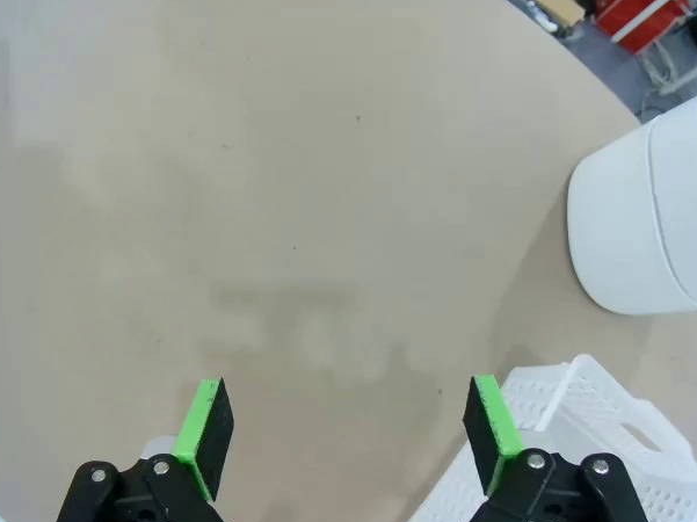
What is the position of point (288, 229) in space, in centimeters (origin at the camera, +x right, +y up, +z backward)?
(-3.6, 1.9, -25.3)

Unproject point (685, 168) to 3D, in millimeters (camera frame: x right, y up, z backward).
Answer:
(182, 51, -172)

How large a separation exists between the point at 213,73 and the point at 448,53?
0.576 ft

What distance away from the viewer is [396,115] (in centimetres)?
27.7

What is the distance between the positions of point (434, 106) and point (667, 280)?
0.644ft

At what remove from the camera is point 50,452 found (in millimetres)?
204

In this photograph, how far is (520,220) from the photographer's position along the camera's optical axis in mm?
281

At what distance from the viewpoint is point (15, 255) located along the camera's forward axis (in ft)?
0.72

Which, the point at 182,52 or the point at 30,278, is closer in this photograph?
the point at 30,278

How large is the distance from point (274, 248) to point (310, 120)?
8.9 centimetres

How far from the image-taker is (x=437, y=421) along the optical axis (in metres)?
0.25

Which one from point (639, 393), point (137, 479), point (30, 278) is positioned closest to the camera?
point (137, 479)

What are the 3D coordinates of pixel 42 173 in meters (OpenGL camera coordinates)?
(-0.209, 0.060, -0.230)

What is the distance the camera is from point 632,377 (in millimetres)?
282

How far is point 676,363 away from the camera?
0.29 metres

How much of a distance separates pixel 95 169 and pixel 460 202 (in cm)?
24.5

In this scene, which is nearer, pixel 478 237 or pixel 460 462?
pixel 460 462

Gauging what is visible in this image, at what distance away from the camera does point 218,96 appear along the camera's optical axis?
0.26 m

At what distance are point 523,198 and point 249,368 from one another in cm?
21.9

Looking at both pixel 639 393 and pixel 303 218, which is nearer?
pixel 303 218

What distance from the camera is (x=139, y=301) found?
0.23 metres

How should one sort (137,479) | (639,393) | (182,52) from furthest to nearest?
(639,393) → (182,52) → (137,479)

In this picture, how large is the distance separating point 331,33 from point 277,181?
125 mm
